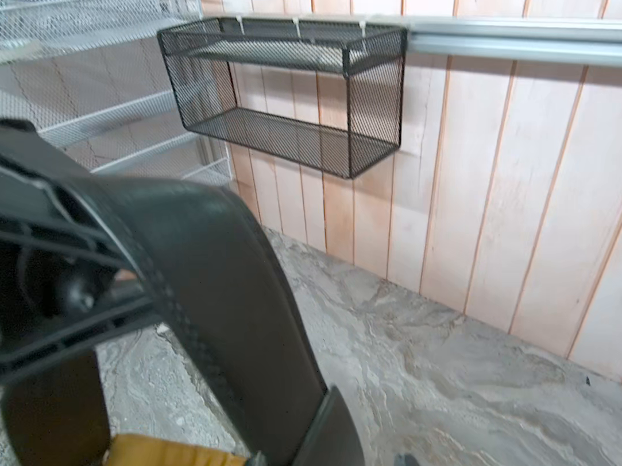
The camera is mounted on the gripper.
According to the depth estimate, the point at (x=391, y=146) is 499 mm from the camera.
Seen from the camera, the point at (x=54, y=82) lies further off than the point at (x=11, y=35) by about 77 mm.
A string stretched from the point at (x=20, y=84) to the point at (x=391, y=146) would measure 506 mm.
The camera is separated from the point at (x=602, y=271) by 436 mm.
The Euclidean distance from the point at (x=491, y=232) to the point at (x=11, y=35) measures 656 mm.
